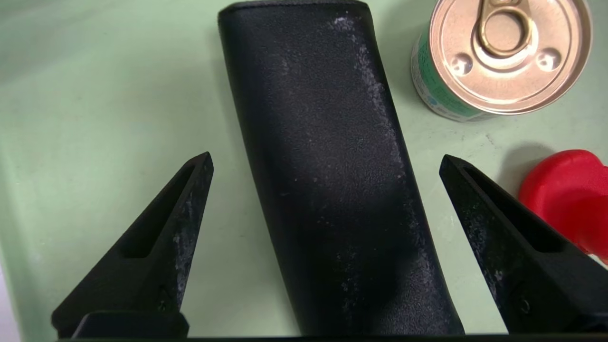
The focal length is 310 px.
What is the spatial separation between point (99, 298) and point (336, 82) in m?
0.11

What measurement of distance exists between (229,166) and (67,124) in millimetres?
98

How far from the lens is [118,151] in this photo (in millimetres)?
173

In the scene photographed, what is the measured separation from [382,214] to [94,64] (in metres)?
0.18

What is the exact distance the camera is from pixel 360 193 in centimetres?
12.9

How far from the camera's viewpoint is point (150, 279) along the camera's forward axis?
70mm

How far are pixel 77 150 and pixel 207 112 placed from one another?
79 millimetres

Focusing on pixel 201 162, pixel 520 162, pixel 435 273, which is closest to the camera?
pixel 201 162

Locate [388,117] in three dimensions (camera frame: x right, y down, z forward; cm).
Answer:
(3.7, -2.5, 13.4)

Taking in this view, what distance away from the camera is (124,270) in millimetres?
70

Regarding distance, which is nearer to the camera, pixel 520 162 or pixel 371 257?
pixel 371 257

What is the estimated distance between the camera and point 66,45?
0.17m

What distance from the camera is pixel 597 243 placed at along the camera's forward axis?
0.415 feet

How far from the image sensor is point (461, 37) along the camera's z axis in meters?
0.13

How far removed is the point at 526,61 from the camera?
129mm

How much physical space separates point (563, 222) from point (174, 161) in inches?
7.71

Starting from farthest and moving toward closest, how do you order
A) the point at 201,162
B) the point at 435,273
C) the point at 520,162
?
the point at 520,162 > the point at 435,273 > the point at 201,162

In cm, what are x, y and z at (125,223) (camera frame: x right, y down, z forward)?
(-10.1, 2.8, 17.2)

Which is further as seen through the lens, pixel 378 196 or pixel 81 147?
pixel 81 147

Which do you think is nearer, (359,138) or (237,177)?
(359,138)

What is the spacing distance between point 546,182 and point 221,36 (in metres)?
0.16

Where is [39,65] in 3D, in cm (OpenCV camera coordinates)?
(-15.3, -6.3, 17.6)

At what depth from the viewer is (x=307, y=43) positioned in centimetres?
13.2
